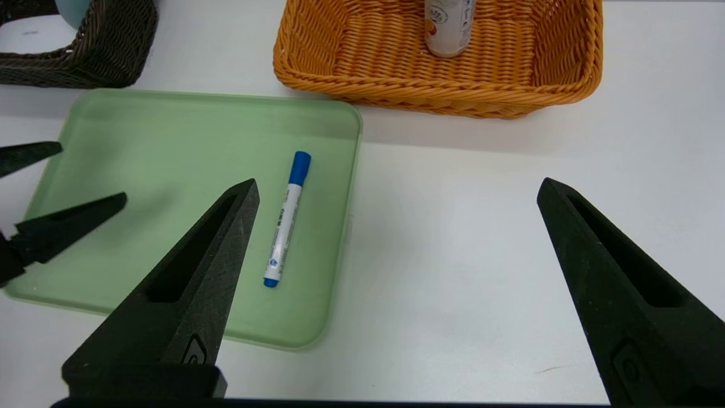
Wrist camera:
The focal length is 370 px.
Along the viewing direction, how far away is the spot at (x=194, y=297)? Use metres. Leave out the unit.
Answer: 0.074
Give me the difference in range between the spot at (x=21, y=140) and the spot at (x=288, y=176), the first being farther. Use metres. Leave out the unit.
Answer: 0.069
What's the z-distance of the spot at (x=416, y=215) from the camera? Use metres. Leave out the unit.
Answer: 0.380
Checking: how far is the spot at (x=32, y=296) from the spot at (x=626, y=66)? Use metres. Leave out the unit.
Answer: 0.708
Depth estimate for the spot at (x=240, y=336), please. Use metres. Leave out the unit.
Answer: 0.361
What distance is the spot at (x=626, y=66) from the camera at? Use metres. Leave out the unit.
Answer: 0.405
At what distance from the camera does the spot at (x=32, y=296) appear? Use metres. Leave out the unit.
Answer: 0.404
